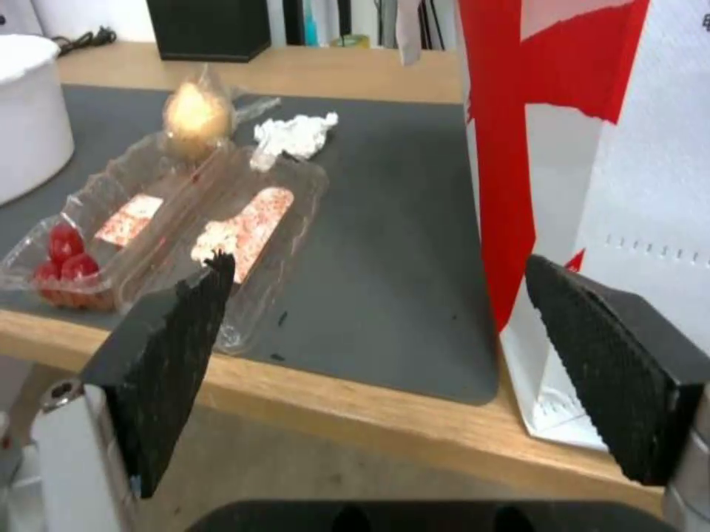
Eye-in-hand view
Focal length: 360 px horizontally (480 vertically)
Q: Pixel column 459, row 261 — depth, in cm? Answer in JSON.
A: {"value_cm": 30.2}
Q: What distance is pixel column 391, row 317 from the camera at, in cm? Answer in JSON.
A: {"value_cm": 26.4}
Q: What's the camera's distance to pixel column 534, row 400, in cm? Answer in JSON.
A: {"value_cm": 19.5}
